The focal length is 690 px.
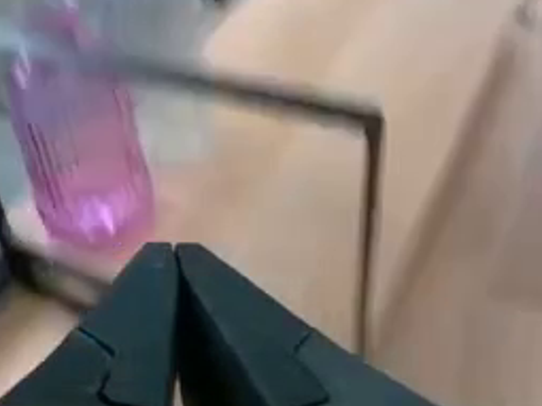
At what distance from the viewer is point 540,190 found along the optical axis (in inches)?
17.68

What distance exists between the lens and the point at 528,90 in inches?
20.66

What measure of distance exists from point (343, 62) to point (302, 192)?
133 millimetres

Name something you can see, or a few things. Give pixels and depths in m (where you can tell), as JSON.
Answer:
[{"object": "pale pink vase", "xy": [81, 154], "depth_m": 0.320}, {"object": "shelf", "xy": [156, 86]}]

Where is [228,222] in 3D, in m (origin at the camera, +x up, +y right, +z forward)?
(-0.010, -0.024, 0.368)

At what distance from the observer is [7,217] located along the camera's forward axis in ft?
1.20

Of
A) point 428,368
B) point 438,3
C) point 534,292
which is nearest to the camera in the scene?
point 428,368

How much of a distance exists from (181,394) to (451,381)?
0.28m

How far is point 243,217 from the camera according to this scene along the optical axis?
37.1 cm

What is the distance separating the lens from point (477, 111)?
439 mm

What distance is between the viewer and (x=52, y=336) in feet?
1.21

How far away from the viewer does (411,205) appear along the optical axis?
1.236 feet

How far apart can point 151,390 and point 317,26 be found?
0.48 metres

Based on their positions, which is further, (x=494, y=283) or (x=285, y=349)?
(x=494, y=283)

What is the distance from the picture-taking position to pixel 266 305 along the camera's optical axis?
85 mm

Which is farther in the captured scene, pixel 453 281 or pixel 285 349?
pixel 453 281

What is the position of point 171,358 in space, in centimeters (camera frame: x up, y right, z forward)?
(-1.5, -1.0, 6.9)

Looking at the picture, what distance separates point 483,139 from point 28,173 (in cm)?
29.9
